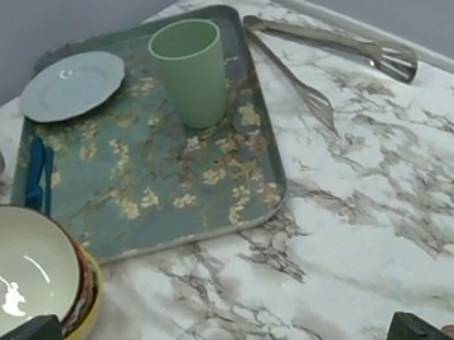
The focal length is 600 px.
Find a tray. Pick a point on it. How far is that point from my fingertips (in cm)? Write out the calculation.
Where the fingertips would meet: pixel (223, 328), depth ≈ 14.9 cm
Tray: pixel (144, 185), depth ≈ 66.3 cm
Forward = object depth - fingertip depth = 66.3 - 14.9 = 51.4 cm
Right of the fingertips ≈ -10.9 cm
Down from the fingertips ≈ -9.1 cm
Distance = √(forward² + right² + down²) = √(51.4² + (-10.9)² + (-9.1)²) = 53.3 cm
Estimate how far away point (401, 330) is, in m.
0.138
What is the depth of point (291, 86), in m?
0.737
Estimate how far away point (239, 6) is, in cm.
89.5
